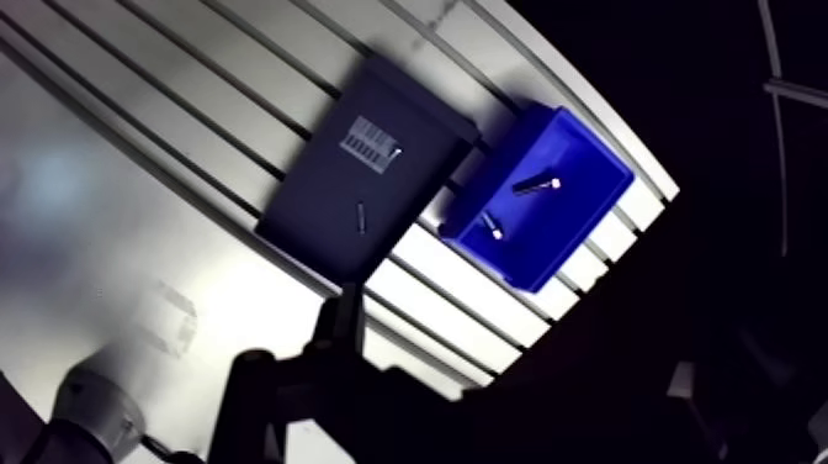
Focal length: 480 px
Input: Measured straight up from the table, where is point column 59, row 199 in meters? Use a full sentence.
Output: Measured up from the table, point column 59, row 199 is at 0.000 metres.
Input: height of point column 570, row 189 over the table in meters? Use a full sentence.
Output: Point column 570, row 189 is 0.023 metres above the table.
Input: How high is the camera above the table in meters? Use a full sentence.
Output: The lens's height over the table is 0.458 metres.
